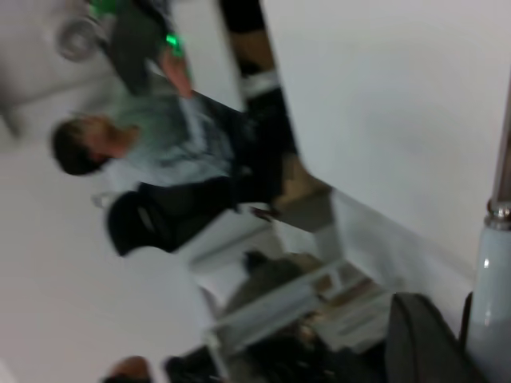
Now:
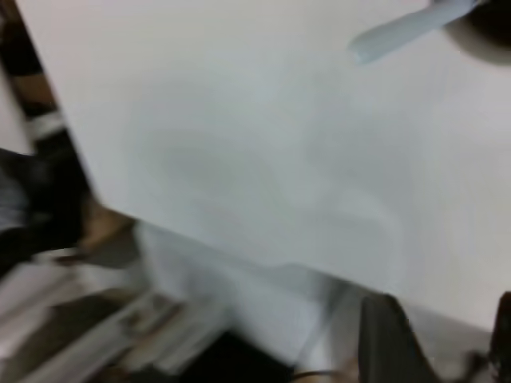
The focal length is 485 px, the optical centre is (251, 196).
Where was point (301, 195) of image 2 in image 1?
out of view
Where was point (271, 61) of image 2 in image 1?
out of view
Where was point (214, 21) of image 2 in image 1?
out of view
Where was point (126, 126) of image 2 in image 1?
[341, 91]
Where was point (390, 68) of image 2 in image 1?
out of view
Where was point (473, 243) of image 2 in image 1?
out of view
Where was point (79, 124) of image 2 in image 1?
[293, 86]
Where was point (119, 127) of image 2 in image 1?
[333, 91]
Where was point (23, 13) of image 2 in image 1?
out of view
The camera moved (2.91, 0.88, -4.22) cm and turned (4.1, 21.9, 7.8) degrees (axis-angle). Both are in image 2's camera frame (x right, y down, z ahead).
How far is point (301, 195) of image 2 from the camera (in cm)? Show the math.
Match in image 1: out of view, so can't triangulate
Estimated depth ≈ 50.9 cm
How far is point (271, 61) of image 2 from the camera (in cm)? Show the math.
Match in image 1: out of view, so can't triangulate
Estimated depth ≈ 44.6 cm
